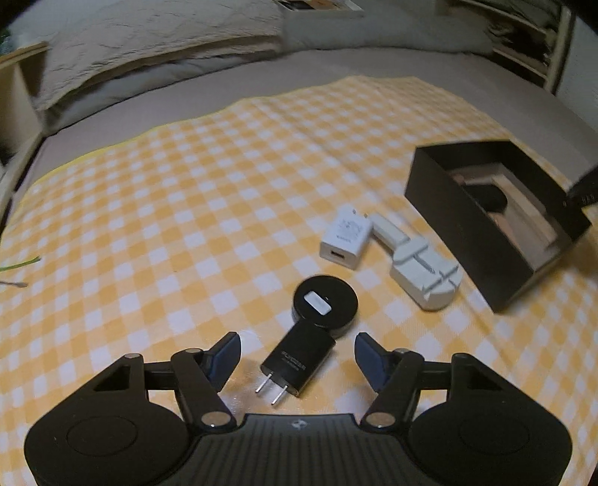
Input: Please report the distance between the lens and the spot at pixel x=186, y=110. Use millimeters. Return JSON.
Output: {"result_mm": 441}
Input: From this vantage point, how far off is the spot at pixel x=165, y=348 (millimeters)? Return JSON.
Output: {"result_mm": 179}
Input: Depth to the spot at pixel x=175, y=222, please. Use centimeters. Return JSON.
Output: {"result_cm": 25.9}
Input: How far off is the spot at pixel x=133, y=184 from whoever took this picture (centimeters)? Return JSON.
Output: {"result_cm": 29.8}
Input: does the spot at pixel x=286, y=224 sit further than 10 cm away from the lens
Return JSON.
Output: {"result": true}
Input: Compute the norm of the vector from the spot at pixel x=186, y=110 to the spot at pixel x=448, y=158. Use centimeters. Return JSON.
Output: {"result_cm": 45.8}
